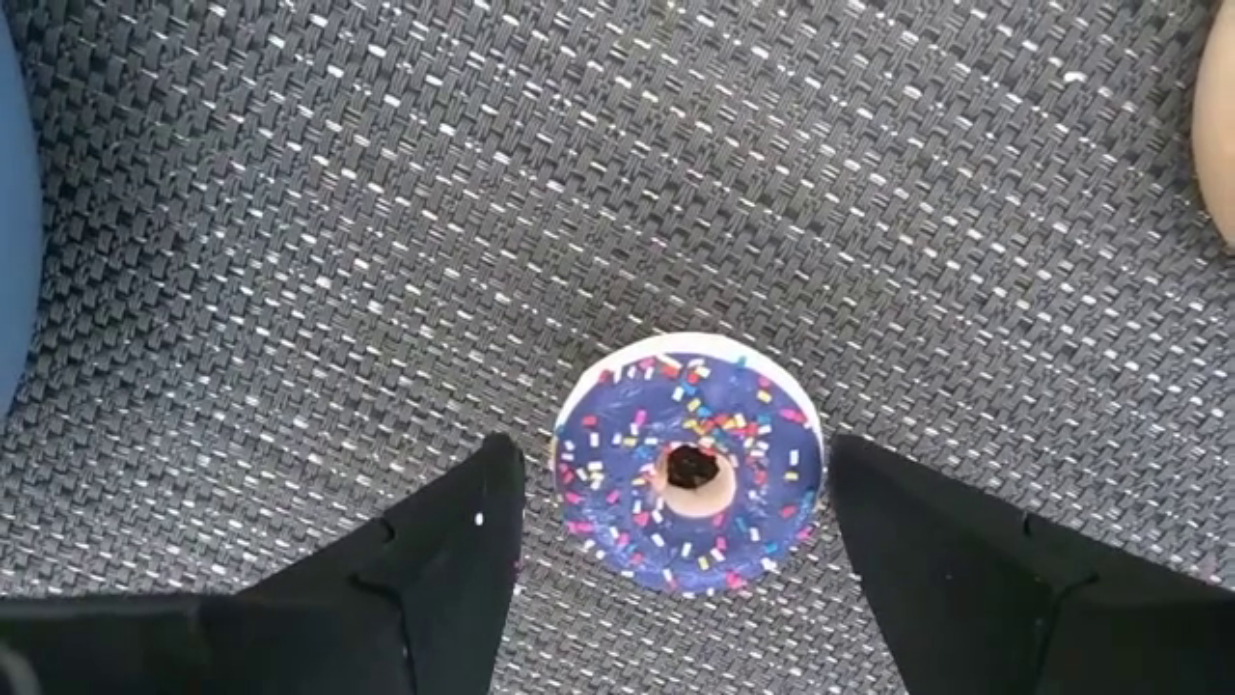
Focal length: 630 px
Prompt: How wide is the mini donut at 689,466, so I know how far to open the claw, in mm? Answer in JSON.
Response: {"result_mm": 47}

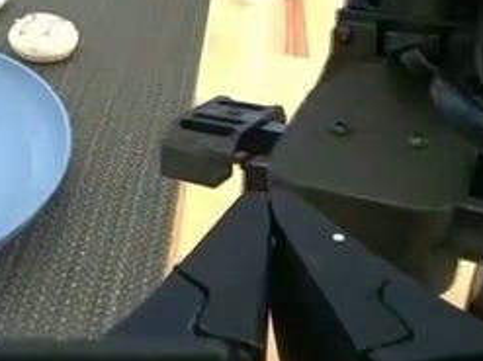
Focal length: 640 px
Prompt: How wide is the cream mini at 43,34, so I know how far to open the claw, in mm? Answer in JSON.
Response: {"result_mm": 54}

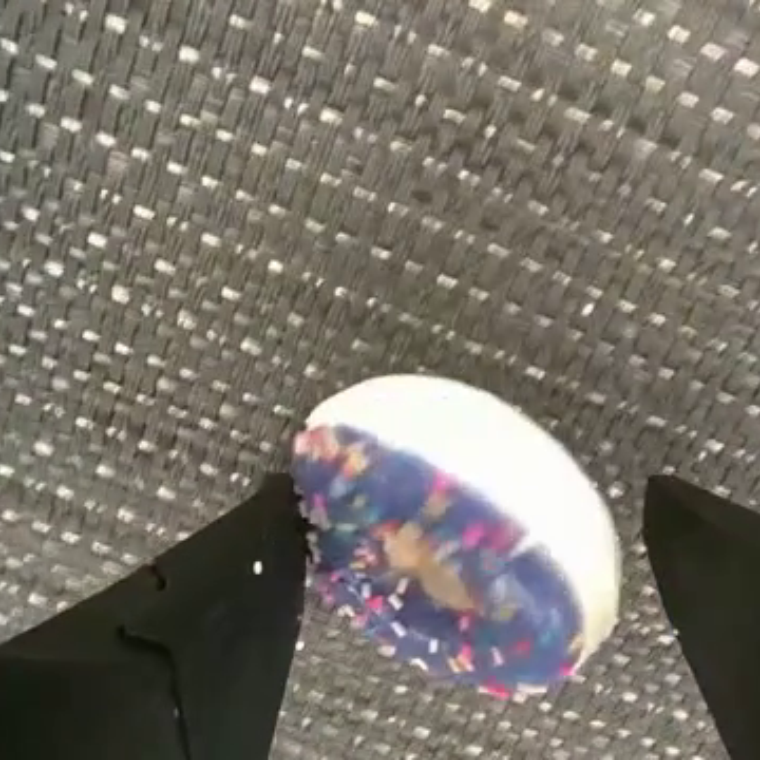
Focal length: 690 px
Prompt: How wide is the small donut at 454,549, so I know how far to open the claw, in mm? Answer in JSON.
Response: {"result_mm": 50}

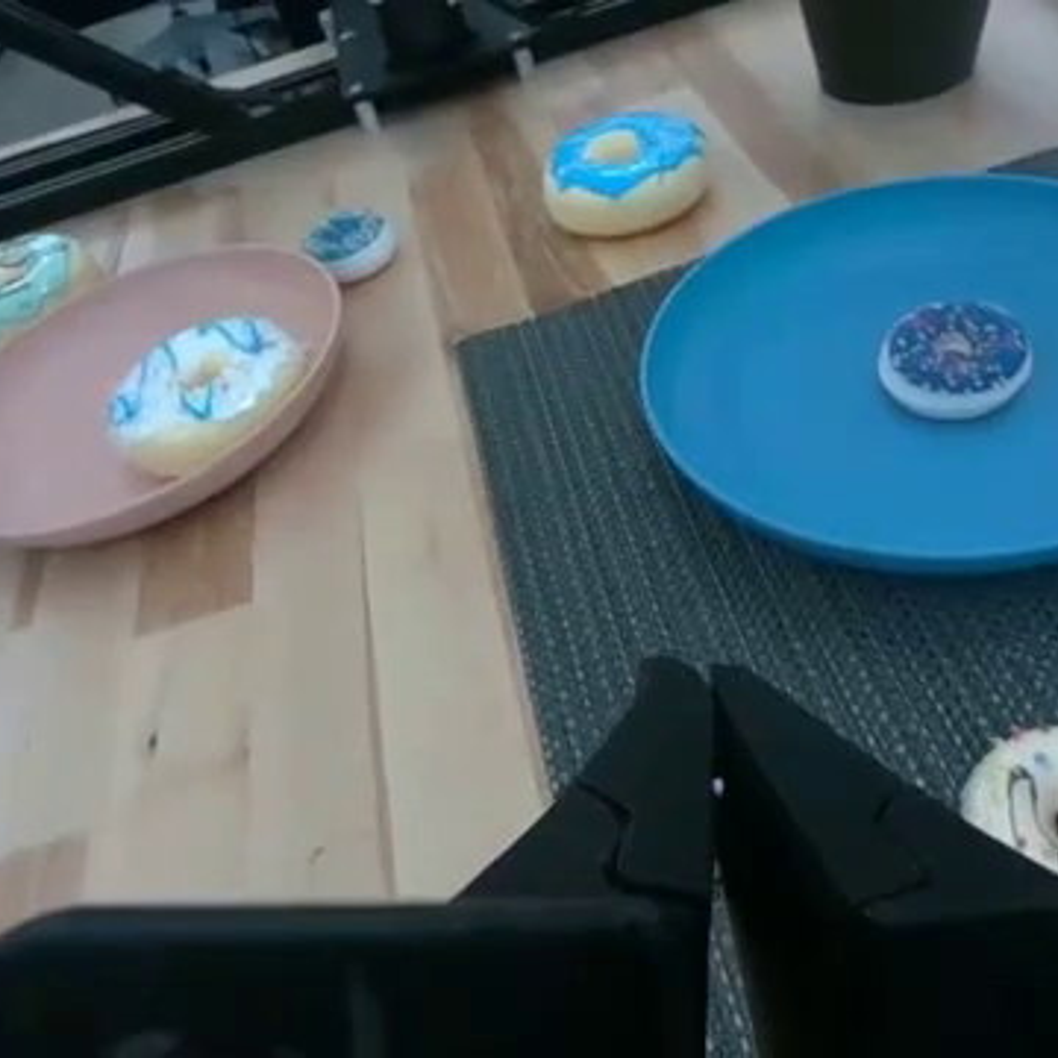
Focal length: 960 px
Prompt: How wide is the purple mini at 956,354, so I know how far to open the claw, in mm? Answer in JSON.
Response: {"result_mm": 49}

